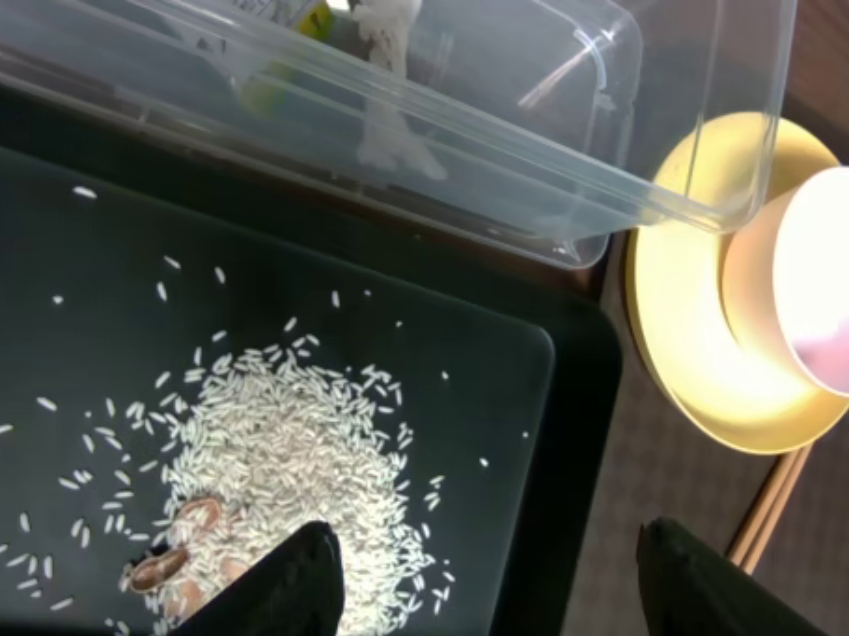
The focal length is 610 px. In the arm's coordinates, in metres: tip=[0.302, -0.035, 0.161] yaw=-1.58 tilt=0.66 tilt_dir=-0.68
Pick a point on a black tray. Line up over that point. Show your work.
Black tray: pixel (13, 243)
Where the gripper would land: (306, 435)
Offset right in the image ≈ -0.100 m
Offset up in the image ≈ 0.070 m
Image right, in the arm's axes = (cos(yaw), sin(yaw)) = (cos(-1.58), sin(-1.58)) = (-0.009, -1.000)
Image up, in the arm's axes = (-sin(yaw), cos(yaw)) = (1.000, -0.009)
Move = offset right × image right + offset up × image up = -0.100 × (-0.009, -1.000) + 0.070 × (1.000, -0.009) = (0.071, 0.099) m
Goal = tip + move = (0.302, -0.035) + (0.071, 0.099) = (0.373, 0.064) m
Length of the move = √(0.071² + 0.099²) = 0.122 m
Lined up already (within 0.02 m)? 0.122 ≥ 0.02, so no
